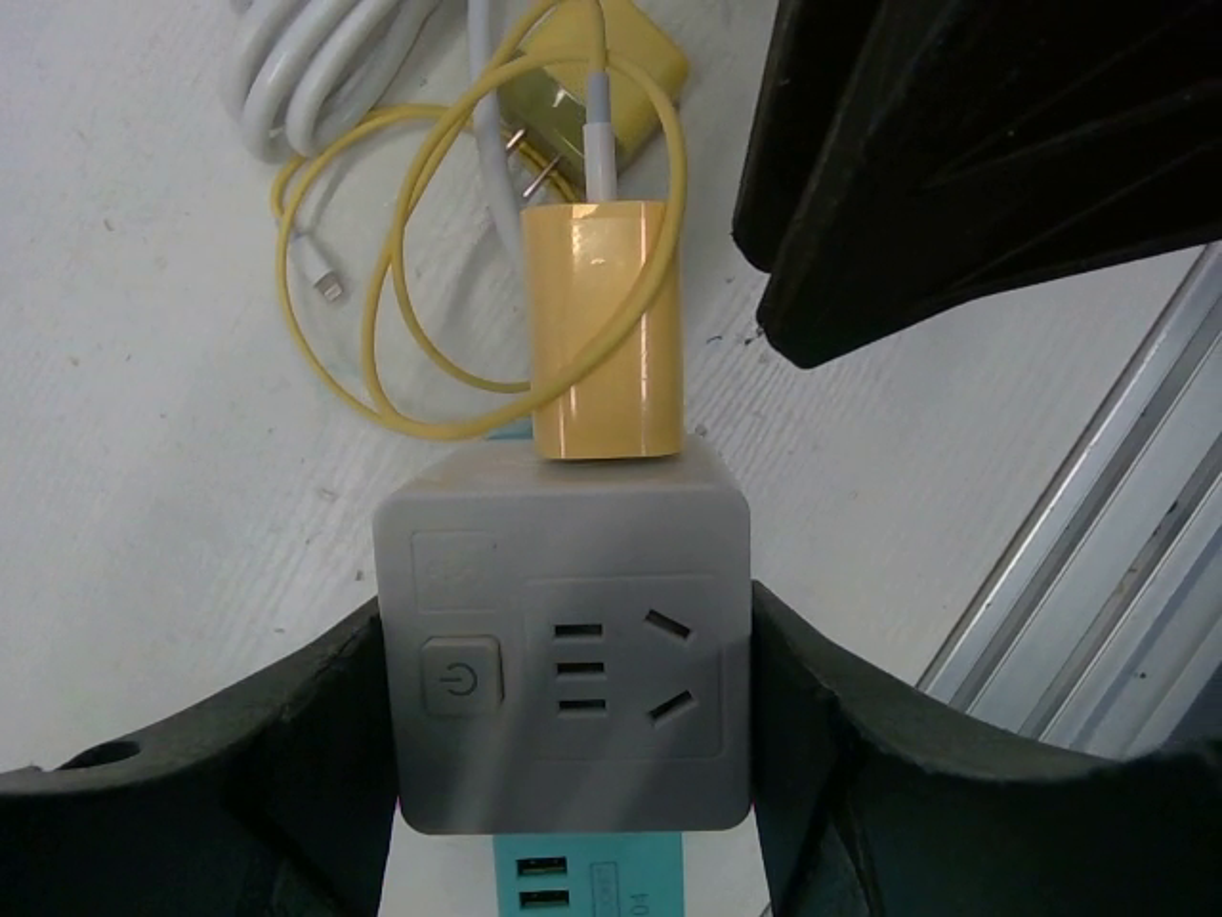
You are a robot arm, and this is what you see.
Query: If something moved straight from the lens to each object at the same pace, which trip, to the yellow plug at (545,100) or the white adapter block at (566,600), would be slower?
Result: the yellow plug
Query: Would `dist(the white adapter block at (566,600)) < dist(the yellow plug)` evaluate to true, with dist measured from the camera?
Result: yes
